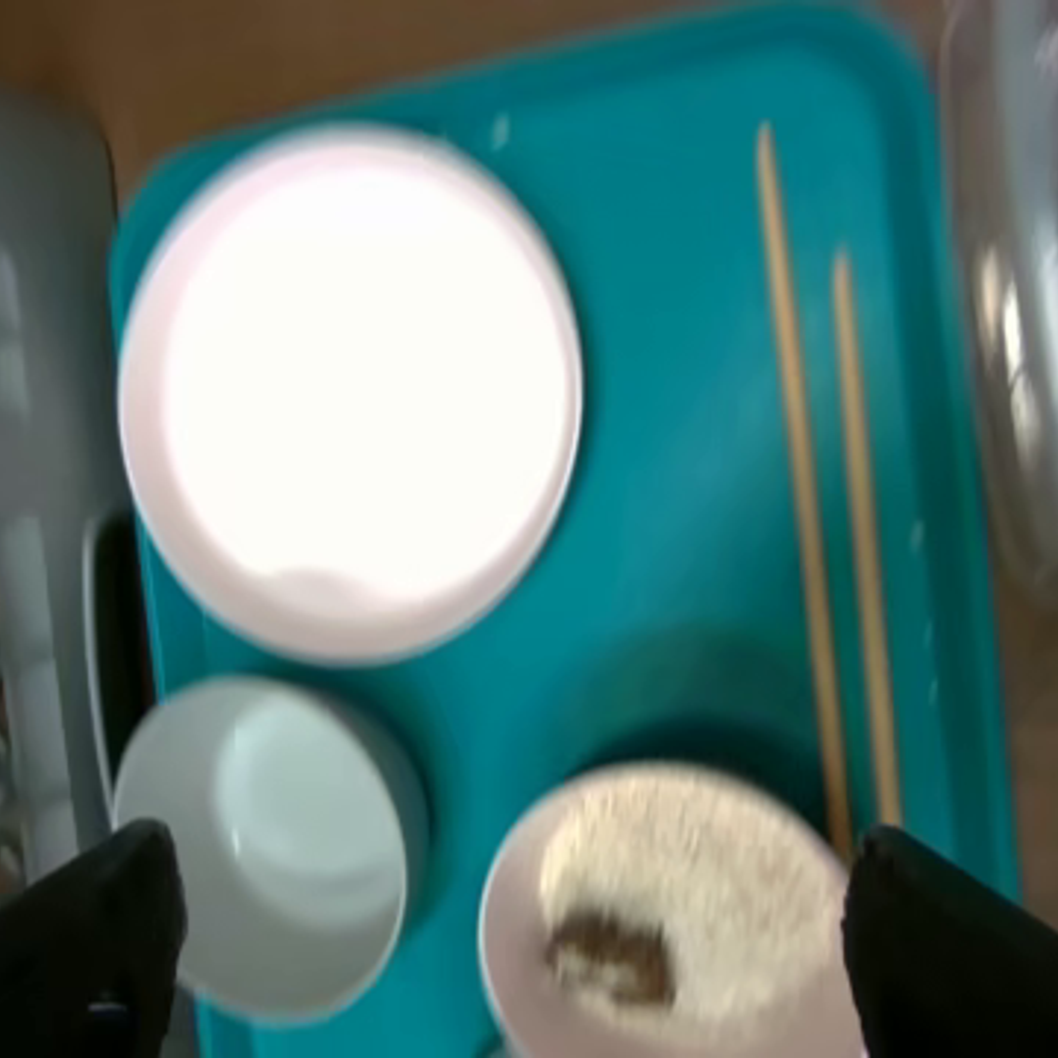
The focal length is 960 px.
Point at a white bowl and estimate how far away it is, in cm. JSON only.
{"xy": [351, 377], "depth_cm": 35.4}
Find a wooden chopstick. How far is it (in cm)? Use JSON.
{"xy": [768, 148], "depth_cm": 30.4}
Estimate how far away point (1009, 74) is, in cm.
26.9
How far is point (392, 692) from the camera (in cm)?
35.9
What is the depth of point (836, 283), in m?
0.299
